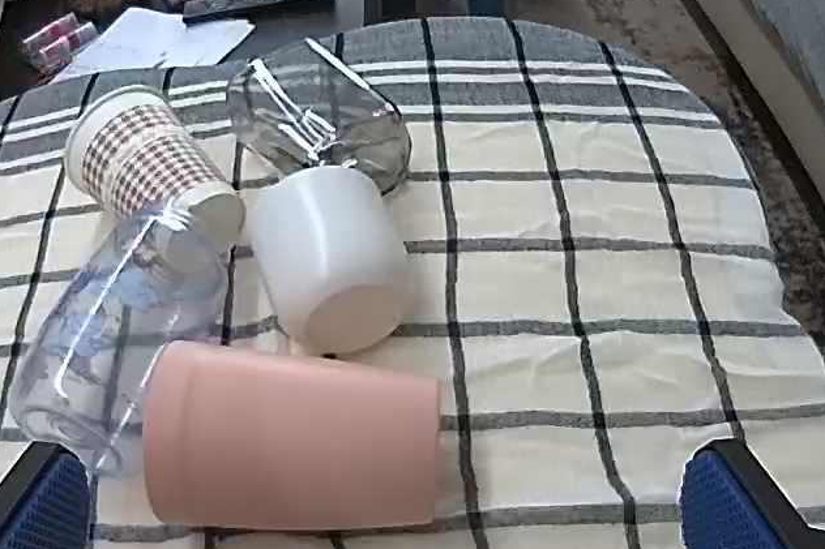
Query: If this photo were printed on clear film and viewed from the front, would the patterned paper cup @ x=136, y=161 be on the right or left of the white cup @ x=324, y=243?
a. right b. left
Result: b
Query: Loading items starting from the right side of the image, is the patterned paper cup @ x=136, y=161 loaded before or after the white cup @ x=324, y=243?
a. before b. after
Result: b
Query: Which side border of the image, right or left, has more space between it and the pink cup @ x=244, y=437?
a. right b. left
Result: a
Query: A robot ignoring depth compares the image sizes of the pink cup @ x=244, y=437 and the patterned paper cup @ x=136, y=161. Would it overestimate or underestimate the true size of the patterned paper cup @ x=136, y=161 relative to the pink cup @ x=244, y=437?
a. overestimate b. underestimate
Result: b
